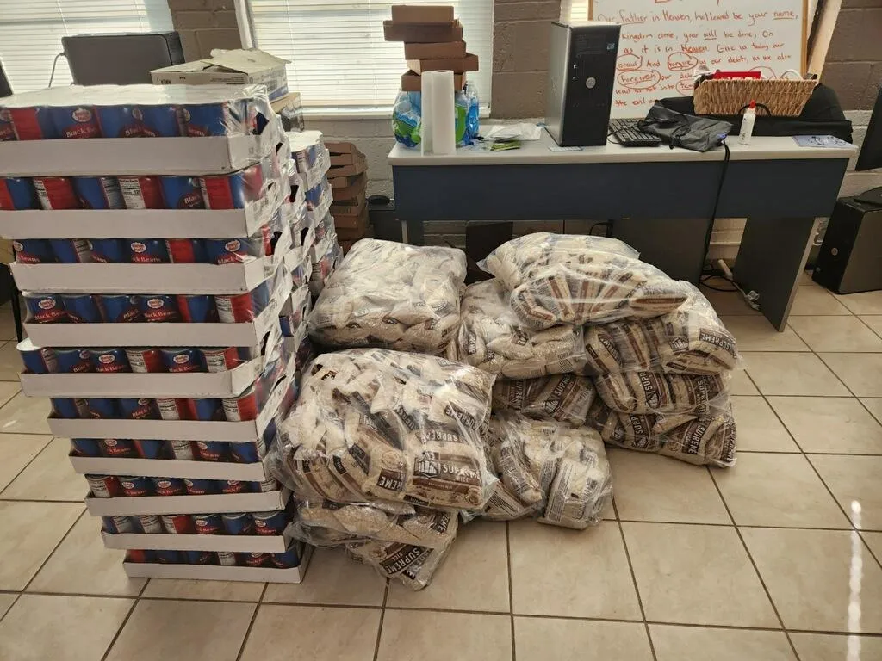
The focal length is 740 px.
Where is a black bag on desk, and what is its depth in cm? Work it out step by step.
Location: (802, 125)
Opposite edges: (657, 102), (849, 121)
Size in pixels = sqrt((849 - 657)^2 + (121 - 102)^2) = 193 px
True size: about 59.6 cm
Depth = focal length * true size / size in pixels = 740 * 59.6 / 193 = 228.5 cm
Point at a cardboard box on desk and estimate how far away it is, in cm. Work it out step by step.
Location: (229, 71)
Opposite edges: (150, 73), (284, 71)
Size in pixels = sqrt((284 - 150)^2 + (73 - 71)^2) = 134 px
True size: about 36.0 cm
Depth = focal length * true size / size in pixels = 740 * 36.0 / 134 = 198.8 cm
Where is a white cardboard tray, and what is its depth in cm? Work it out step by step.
Location: (151, 276)
Opposite edges: (15, 281), (281, 262)
Size in pixels = sqrt((281 - 15)^2 + (281 - 262)^2) = 267 px
True size: about 46.5 cm
Depth = focal length * true size / size in pixels = 740 * 46.5 / 267 = 128.9 cm
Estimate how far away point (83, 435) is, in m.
1.439
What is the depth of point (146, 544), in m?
1.558
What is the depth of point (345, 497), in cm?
147.6
